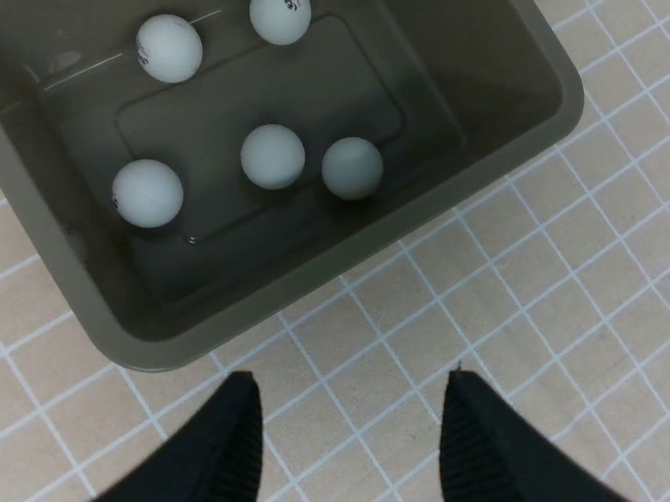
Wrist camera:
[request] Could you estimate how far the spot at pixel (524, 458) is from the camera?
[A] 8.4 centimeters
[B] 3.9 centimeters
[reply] A
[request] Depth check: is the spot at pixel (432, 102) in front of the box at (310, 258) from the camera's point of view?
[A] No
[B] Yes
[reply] A
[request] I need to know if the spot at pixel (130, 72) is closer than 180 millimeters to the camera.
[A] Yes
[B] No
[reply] B
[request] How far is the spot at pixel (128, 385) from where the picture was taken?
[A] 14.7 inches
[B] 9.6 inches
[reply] A
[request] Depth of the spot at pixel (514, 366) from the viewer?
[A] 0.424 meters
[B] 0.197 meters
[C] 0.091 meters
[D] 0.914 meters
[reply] A
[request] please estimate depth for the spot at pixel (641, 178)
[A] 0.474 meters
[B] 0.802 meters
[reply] A
